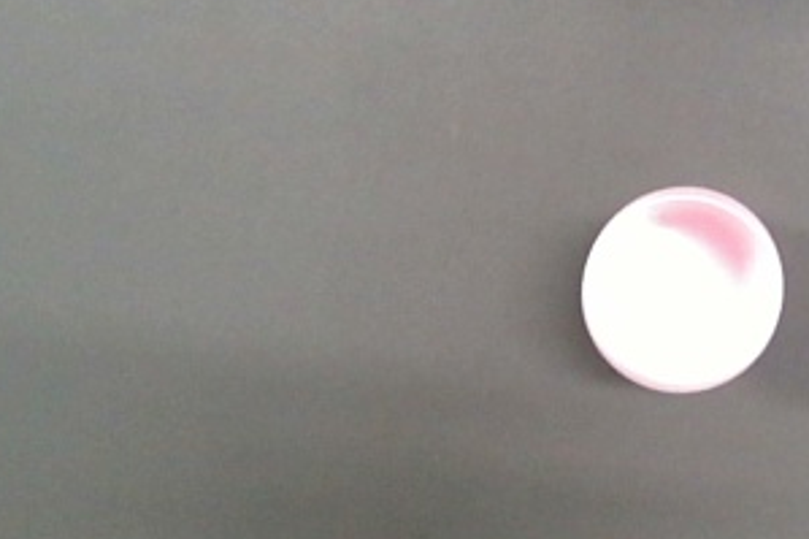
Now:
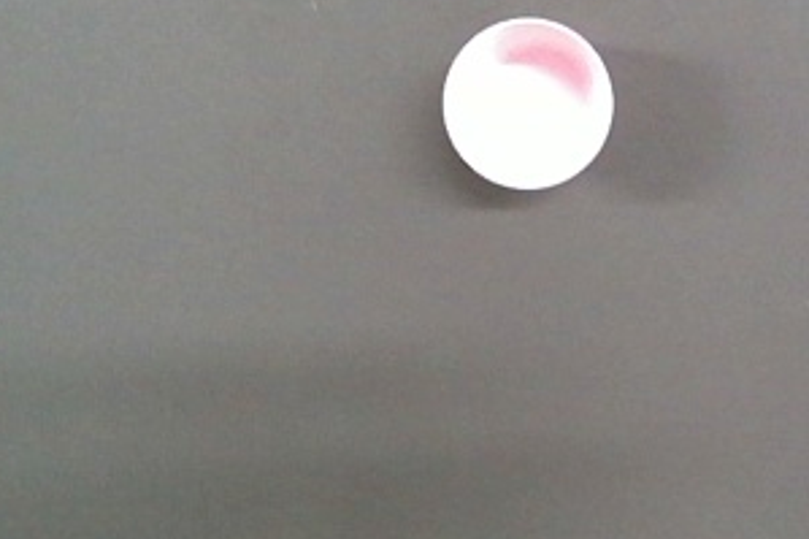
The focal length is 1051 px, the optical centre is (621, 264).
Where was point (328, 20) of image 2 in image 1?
[469, 147]
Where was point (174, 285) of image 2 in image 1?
[252, 409]
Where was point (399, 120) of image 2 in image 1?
[528, 268]
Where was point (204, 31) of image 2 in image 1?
[333, 139]
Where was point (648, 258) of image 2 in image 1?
[784, 467]
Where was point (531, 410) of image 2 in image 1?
out of view
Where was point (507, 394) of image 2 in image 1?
out of view
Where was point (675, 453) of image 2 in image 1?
out of view
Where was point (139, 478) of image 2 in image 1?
out of view
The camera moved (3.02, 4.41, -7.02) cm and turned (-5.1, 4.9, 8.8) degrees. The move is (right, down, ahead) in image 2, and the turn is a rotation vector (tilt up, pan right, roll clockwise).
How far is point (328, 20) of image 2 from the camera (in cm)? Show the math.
In image 1: (469, 147)
Lens distortion: small
With the camera's turn undone = (469, 147) rotated by (5.1, -4.9, -8.8) degrees = (349, 81)
Parallax in y = 81 - 20 = 61 px
Pixels from centre = 81 - 264 = -183 px
Depth = (focal length * move down - pixels from centre * move ahead) / parallax = (1051 * 4.41 - (-183) * (-7.02)) / 61 = (4634.91 - 1284.66) / 61 = 3350.25 / 61 = 54.9 cm
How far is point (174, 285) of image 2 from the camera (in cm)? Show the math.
In image 1: (252, 409)
Lens distortion: small
With the camera's turn undone = (252, 409) rotated by (5.1, -4.9, -8.8) degrees = (173, 381)
Parallax in y = 381 - 285 = 96 px
Pixels from centre = 381 - 264 = 117 px
Depth = (focal length * move down - pixels from centre * move ahead) / parallax = (1051 * 4.41 - 117 * (-7.02)) / 96 = (4634.91 - (-821.34)) / 96 = 5456.25 / 96 = 56.8 cm
